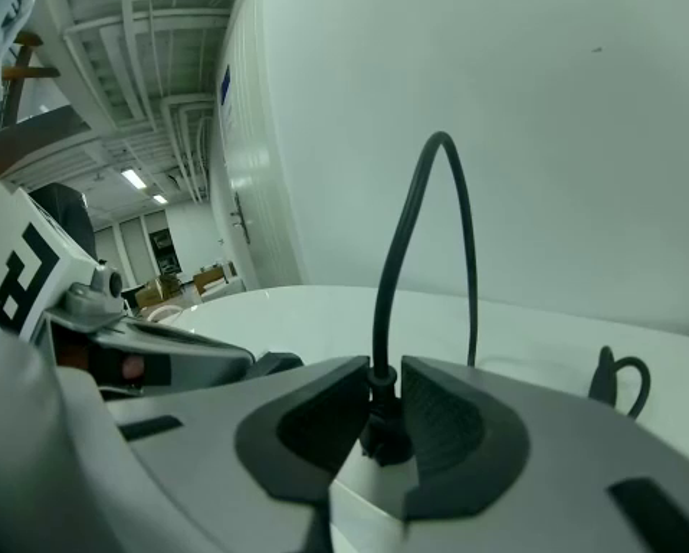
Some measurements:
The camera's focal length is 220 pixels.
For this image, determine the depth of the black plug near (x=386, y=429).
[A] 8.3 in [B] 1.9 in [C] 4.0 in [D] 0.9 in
[C]
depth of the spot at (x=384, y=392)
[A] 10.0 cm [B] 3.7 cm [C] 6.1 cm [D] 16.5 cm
[A]
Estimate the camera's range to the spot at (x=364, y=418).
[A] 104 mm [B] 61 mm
[A]
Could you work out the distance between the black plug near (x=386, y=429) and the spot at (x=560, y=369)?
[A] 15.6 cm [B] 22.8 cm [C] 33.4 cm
[A]
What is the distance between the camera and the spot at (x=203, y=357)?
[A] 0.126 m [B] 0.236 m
[A]
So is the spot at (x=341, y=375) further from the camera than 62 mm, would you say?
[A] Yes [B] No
[A]
